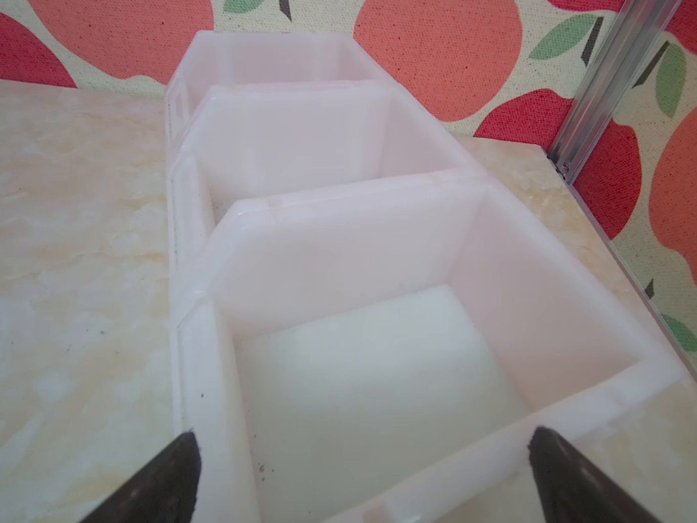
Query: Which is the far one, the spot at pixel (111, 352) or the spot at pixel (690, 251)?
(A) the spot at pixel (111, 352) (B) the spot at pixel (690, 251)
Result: (B)
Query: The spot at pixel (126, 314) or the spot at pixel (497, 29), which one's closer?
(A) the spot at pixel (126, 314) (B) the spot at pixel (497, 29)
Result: (A)
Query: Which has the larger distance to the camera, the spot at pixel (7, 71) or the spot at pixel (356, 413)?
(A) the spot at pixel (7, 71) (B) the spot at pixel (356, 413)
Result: (A)
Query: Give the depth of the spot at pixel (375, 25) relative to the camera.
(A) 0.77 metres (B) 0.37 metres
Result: (B)
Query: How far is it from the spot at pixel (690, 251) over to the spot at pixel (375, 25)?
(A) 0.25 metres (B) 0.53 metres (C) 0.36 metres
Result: (C)
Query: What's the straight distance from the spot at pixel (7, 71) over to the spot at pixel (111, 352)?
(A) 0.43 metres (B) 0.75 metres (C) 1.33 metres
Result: (A)
